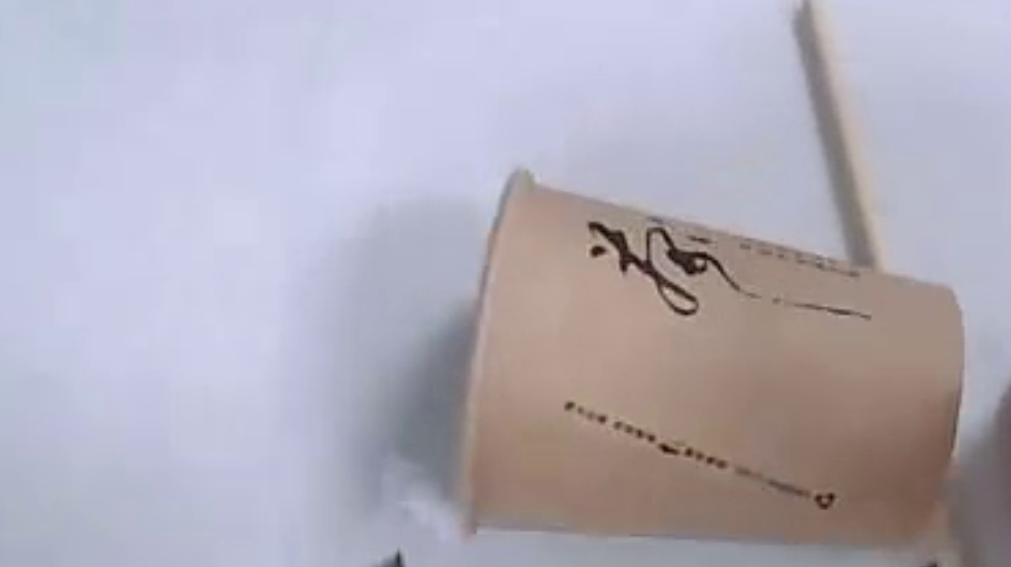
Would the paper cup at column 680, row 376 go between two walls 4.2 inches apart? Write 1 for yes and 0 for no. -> 1
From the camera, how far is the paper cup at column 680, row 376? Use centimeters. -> 20.2 centimeters
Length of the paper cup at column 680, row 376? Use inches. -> 3.2 inches
